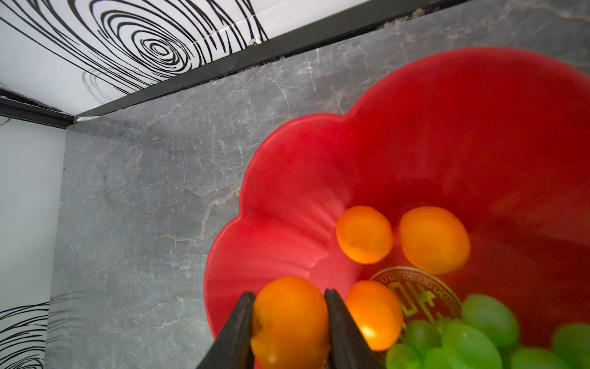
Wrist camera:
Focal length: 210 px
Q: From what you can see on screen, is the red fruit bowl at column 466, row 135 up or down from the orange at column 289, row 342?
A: up
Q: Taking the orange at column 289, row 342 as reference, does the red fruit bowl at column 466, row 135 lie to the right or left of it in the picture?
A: right
